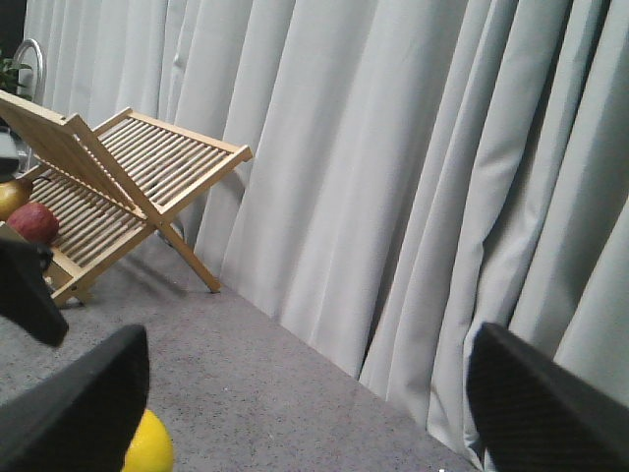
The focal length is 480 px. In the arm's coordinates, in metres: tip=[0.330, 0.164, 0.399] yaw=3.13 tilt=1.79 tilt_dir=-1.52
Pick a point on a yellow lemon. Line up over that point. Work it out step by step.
Yellow lemon: pixel (149, 454)
Spot straight below the gripper: below the image
Error right in the image: about -0.085 m
Error up in the image: about 0.222 m
Image right, in the arm's axes = (cos(yaw), sin(yaw)) = (cos(3.13), sin(3.13)) = (-1.000, 0.012)
Image up, in the arm's axes = (-sin(yaw), cos(yaw)) = (-0.012, -1.000)
Move = error right * image right + error up * image up = -0.085 * (-1.000, 0.012) + 0.222 * (-0.012, -1.000) = (0.082, -0.223) m
Target = tip + move = (0.330, 0.164) + (0.082, -0.223) = (0.412, -0.059) m
Distance to move = sqrt(0.082^2 + (-0.223)^2) = 0.238 m
Lined up already (within 0.02 m)? 0.238 >= 0.02, so no
